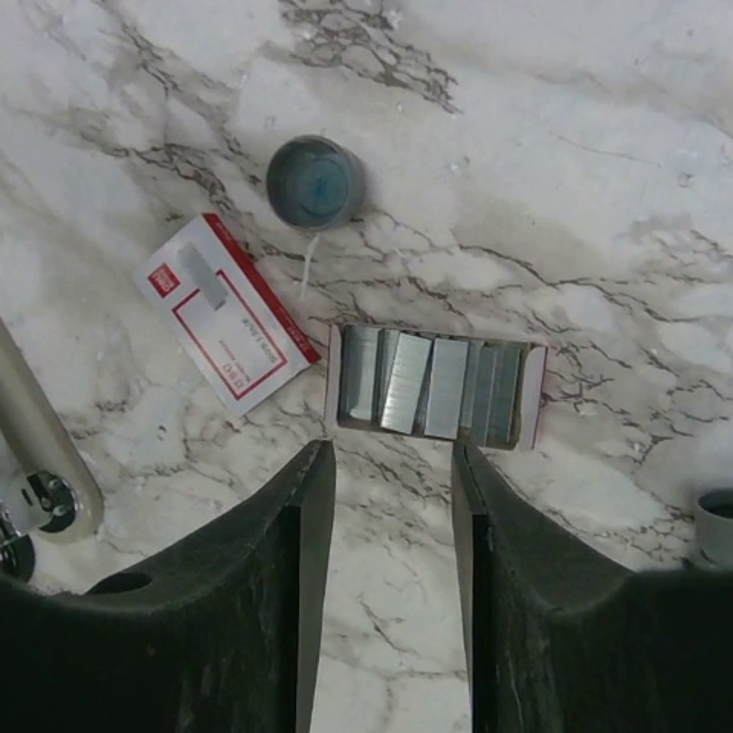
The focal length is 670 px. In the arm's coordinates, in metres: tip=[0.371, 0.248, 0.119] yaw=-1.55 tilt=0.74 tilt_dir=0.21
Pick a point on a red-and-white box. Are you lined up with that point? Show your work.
Red-and-white box: at (202, 283)
Where the gripper would land if lowered straight down: (450, 385)
Gap right in the image ≈ -0.092 m
Gap up in the image ≈ 0.038 m
Image right, in the arm's axes = (cos(yaw), sin(yaw)) = (cos(-1.55), sin(-1.55)) = (0.021, -1.000)
Image up, in the arm's axes = (-sin(yaw), cos(yaw)) = (1.000, 0.021)
Move = gap right * image right + gap up * image up = -0.092 * (0.021, -1.000) + 0.038 * (1.000, 0.021) = (0.036, 0.093) m
Goal = tip + move = (0.371, 0.248) + (0.036, 0.093) = (0.407, 0.341) m
Distance to move = sqrt(0.036^2 + 0.093^2) = 0.100 m
Lined up (within 0.02 m)? 0.100 >= 0.02, so no
